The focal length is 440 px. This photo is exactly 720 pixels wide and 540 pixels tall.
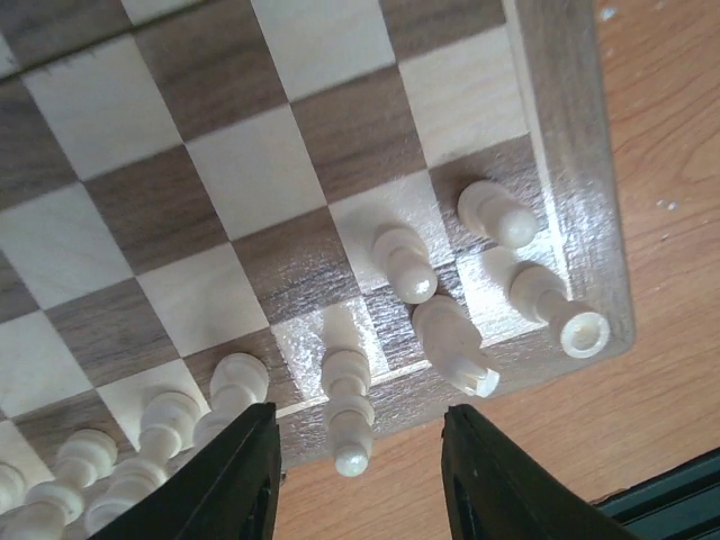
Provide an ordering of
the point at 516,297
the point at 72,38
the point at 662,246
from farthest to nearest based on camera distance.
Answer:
the point at 662,246 > the point at 516,297 > the point at 72,38

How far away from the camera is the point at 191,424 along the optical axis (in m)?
0.140

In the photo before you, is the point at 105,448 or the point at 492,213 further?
the point at 105,448

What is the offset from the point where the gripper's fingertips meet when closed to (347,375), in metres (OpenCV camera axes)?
(-0.004, -0.003, 0.041)

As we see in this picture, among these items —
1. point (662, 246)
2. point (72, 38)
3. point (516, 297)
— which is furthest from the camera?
point (662, 246)

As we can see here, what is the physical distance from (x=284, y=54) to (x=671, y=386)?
0.665 ft

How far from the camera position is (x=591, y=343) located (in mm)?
114

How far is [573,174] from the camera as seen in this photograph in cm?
13.0

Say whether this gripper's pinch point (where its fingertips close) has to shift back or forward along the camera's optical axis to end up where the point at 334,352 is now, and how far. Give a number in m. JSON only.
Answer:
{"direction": "forward", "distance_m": 0.049}

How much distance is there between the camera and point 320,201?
12.7cm

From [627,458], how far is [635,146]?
141mm

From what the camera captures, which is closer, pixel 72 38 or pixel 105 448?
pixel 72 38

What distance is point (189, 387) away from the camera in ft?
0.472

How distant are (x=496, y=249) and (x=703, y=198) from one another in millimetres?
92

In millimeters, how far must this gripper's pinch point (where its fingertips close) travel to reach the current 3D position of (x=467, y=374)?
29

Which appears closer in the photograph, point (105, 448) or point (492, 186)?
point (492, 186)

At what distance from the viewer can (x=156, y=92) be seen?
0.114 m

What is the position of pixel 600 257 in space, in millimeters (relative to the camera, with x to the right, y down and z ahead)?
(78, -5, 139)

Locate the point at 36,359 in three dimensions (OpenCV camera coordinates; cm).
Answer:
(-10.0, 2.8, 13.6)

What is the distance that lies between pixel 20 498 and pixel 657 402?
0.828 ft

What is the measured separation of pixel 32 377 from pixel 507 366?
0.155 metres

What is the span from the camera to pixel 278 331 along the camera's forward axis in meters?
0.140

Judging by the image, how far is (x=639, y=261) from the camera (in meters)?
0.168

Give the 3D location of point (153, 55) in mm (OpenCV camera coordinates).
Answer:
(-52, -55, 111)

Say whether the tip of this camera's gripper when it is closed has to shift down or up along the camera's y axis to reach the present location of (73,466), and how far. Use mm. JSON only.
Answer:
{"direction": "down", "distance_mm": 25}

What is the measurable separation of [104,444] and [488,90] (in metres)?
0.162

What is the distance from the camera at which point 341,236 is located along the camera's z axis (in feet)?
0.429
